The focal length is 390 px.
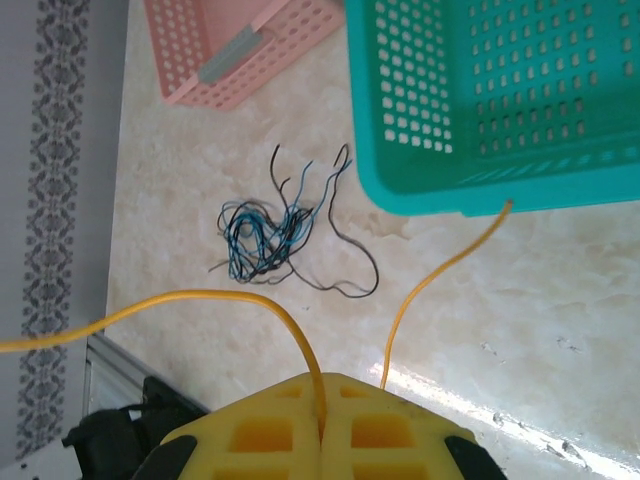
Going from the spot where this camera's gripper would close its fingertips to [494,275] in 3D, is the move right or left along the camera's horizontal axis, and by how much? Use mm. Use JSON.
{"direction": "right", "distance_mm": 131}

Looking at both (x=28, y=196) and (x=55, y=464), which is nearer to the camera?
(x=55, y=464)

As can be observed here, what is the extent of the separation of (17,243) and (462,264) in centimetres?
66.5

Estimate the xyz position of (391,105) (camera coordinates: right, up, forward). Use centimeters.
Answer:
(4.6, 8.9, 25.2)

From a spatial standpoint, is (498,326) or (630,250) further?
(498,326)

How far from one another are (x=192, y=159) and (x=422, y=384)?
394 mm

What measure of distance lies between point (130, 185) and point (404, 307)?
0.50 metres

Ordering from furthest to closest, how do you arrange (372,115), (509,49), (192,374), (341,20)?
1. (192,374)
2. (341,20)
3. (509,49)
4. (372,115)

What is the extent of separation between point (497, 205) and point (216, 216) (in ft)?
1.21

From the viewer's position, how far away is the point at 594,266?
25.7cm

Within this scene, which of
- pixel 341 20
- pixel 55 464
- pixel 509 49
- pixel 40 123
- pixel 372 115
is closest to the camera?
pixel 372 115

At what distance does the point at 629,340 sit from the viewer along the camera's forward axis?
247 mm

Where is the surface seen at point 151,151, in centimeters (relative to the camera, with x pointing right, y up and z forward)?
(-25.2, 13.8, 58.4)

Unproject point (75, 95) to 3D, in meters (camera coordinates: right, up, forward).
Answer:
(-0.402, 0.245, 0.640)

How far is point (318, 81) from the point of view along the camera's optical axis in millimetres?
393

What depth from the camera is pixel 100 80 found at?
66.4 cm

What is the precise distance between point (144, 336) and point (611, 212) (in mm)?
601

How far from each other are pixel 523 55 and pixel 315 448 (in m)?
0.31

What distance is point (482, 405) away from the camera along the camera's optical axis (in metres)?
0.30

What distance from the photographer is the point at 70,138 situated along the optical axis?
64.6 cm

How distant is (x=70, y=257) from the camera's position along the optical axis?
0.68 meters

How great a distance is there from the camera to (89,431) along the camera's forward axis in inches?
16.74

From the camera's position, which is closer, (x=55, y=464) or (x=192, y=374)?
(x=55, y=464)

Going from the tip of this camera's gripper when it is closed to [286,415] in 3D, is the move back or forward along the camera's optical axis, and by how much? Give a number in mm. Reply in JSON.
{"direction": "back", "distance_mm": 22}

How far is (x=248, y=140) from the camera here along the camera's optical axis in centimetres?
45.7

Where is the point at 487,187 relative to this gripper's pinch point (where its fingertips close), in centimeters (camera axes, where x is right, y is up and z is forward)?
(8.4, 6.4, 10.5)

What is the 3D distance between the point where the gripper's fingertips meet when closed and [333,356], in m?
0.30
